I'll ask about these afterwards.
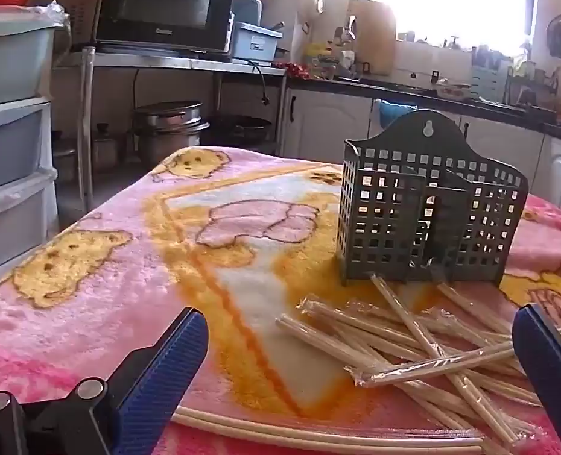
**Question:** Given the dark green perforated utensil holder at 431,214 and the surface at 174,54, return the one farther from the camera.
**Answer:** surface at 174,54

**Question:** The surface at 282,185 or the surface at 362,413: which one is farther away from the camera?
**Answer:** surface at 282,185

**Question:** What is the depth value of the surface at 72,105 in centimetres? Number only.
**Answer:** 102.7

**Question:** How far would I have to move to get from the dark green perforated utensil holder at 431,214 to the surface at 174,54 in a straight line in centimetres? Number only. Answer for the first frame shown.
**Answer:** 83.4

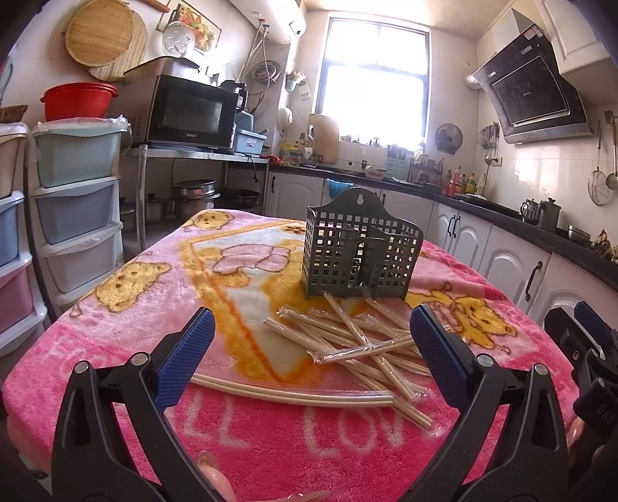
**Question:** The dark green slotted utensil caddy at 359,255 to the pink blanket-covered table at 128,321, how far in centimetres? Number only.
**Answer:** 32.7

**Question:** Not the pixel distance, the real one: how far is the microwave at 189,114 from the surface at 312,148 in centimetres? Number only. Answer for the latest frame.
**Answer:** 140.0

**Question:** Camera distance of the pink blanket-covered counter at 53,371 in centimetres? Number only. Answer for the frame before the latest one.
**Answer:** 20.3

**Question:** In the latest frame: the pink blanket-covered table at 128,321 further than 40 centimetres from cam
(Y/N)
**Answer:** N

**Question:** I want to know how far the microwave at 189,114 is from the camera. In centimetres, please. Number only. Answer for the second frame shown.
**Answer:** 72.4

